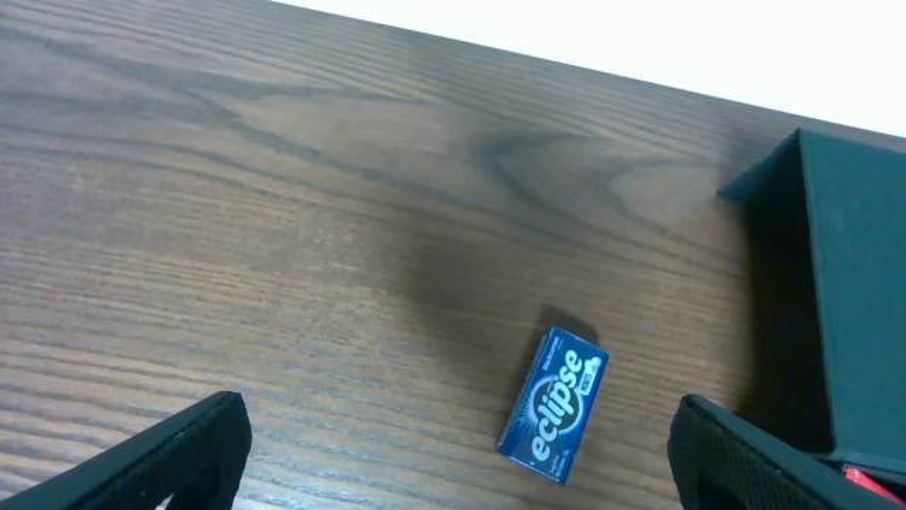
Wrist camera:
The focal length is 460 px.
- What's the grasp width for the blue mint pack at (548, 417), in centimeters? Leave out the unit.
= 3.9
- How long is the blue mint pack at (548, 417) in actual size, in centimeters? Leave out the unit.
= 7.7
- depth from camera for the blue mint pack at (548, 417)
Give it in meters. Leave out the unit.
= 0.252
